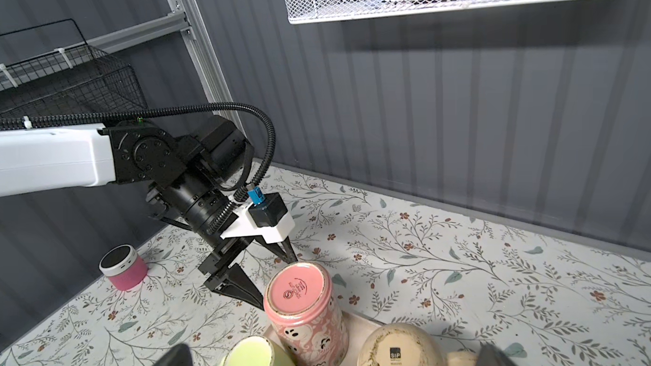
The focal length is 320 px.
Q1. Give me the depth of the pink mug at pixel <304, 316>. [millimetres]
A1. I'd say 350 mm.

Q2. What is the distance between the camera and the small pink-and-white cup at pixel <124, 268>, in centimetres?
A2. Close to 59.0 cm.

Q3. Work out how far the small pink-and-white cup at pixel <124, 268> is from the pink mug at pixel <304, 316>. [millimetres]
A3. Straight line: 430 mm.

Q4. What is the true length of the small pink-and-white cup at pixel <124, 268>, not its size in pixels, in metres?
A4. I'd guess 0.084 m.

